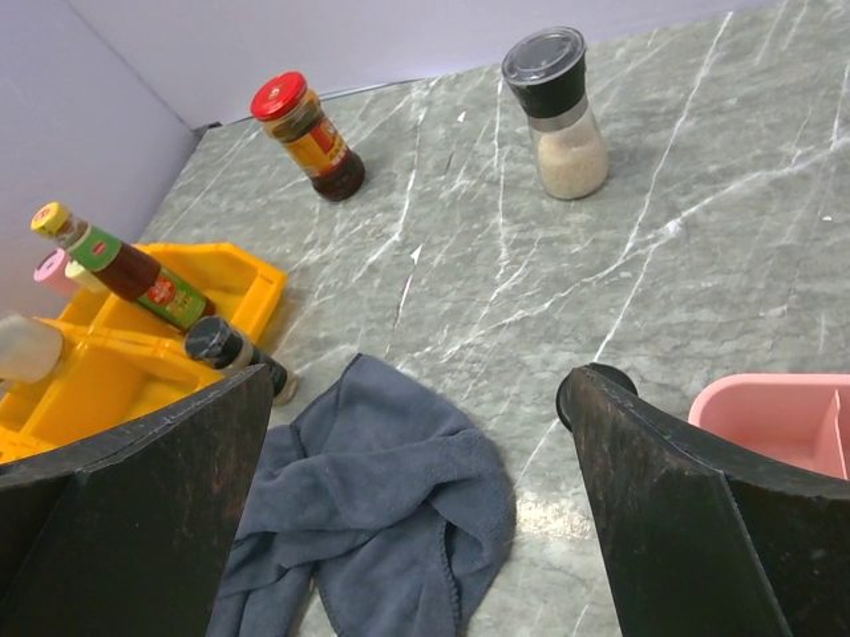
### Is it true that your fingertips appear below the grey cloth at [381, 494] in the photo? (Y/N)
N

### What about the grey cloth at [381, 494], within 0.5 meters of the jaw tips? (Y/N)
Y

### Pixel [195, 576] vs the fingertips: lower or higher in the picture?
lower

